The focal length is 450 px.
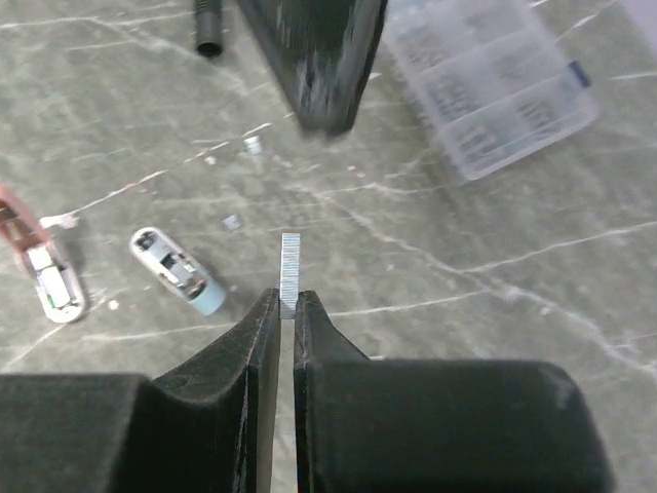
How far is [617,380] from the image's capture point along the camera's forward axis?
15.31 inches

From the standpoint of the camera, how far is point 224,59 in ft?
1.308

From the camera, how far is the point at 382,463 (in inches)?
1.17

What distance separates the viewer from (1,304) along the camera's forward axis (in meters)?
0.331

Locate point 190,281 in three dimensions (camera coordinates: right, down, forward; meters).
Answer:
(-0.103, 0.026, 0.329)

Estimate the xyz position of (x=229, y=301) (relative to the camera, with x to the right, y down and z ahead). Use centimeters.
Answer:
(-8.0, 4.4, 35.6)

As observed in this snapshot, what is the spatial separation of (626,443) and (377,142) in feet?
1.080

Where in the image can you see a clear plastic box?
(491, 82)

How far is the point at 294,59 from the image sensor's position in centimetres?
11.6

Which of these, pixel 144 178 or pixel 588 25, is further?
pixel 588 25

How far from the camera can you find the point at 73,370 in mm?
329

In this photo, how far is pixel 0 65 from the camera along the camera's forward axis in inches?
14.53

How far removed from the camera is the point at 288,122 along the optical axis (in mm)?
395

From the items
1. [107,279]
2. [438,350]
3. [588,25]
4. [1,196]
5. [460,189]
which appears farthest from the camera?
[588,25]

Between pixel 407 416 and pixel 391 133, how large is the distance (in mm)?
396

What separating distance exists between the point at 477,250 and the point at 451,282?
0.039 meters

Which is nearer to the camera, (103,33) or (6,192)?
(6,192)

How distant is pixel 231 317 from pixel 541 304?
0.265m
